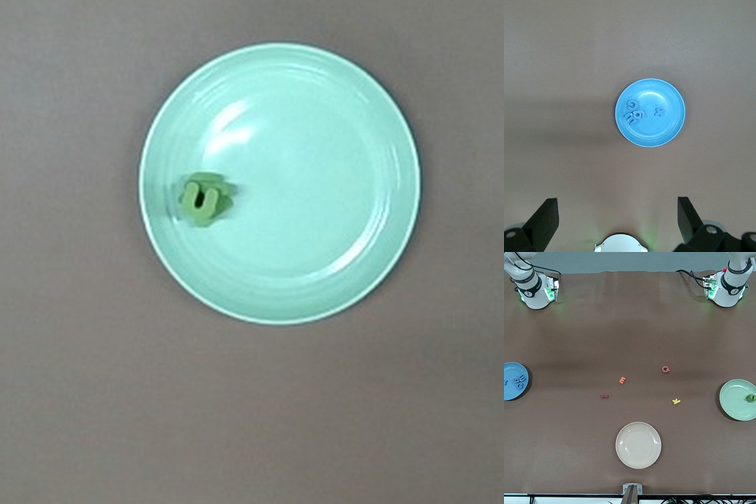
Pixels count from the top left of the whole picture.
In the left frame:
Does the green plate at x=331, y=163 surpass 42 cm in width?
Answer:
No.
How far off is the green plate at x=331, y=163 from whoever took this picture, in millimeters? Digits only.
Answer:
580
